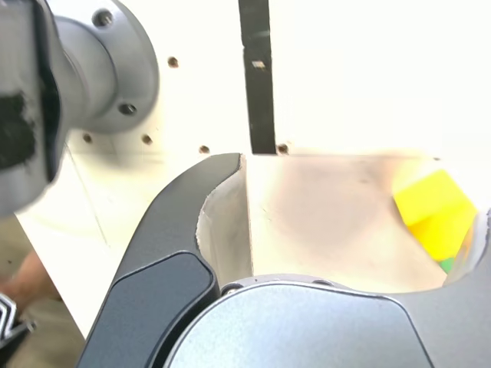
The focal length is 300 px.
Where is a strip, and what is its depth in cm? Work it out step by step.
Position in the image: (257, 76)
Endpoints: (245, 77), (271, 75)
Span in the image = √((271 - 245)² + (77 - 75)²) = 26 px
Real span ≈ 1.8 cm
Distance = focal length × real span / span in the image = 300 × 1.8 / 26 = 20.8 cm
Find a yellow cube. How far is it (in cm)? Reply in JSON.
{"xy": [431, 212], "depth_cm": 20.1}
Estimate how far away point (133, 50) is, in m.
0.207
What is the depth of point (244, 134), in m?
0.236
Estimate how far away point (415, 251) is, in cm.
25.9
